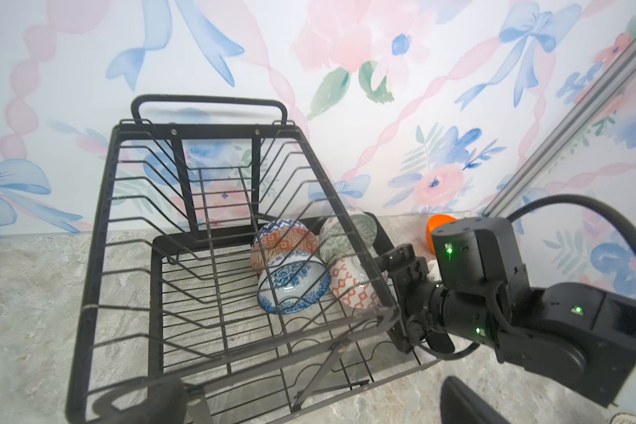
**Do your fingertips sit right of the dish rack seen at <182, 290>?**
yes

**Across the image, toward the dish rack seen at <182, 290>, which way does the blue floral bowl seen at <310, 285> need to go? Left or right?**
left

**Moving 14 inches along the pointing direction, do the gripper's fingertips overshoot the blue floral bowl seen at <310, 285>?**
yes

